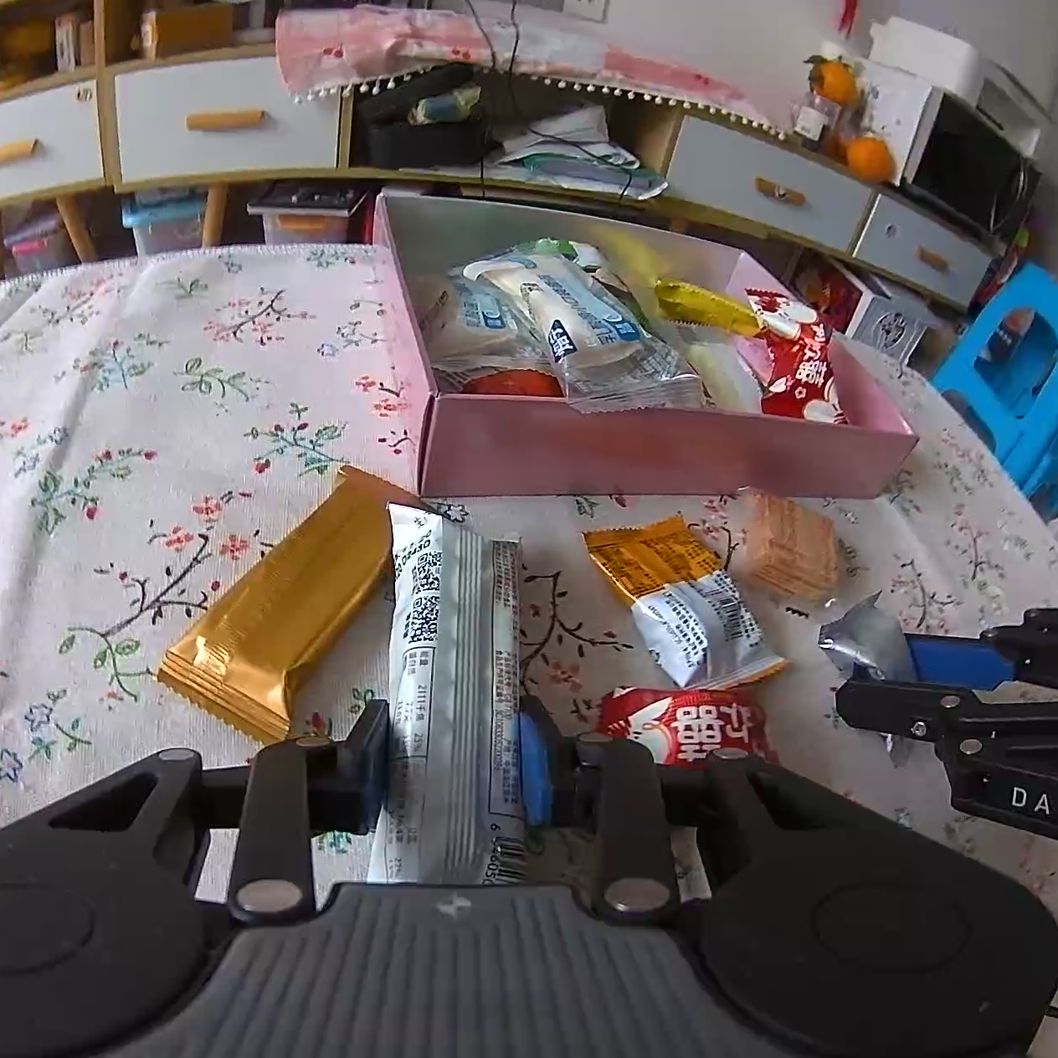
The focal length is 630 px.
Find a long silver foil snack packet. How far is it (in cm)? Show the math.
Location: (454, 662)
Endpoints: (389, 693), (517, 700)
Size in pixels = sqrt((517 - 389)^2 + (700 - 693)^2) = 128 px
True size: about 3.0 cm
Depth = focal length * true size / size in pixels = 630 * 3.0 / 128 = 14.8 cm
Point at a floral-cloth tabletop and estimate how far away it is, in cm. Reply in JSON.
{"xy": [39, 469], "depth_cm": 20.2}
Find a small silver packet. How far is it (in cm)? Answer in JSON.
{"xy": [864, 639], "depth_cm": 17.8}
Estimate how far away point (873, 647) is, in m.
0.176
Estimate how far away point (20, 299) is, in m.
0.279
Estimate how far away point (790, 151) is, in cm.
80.4
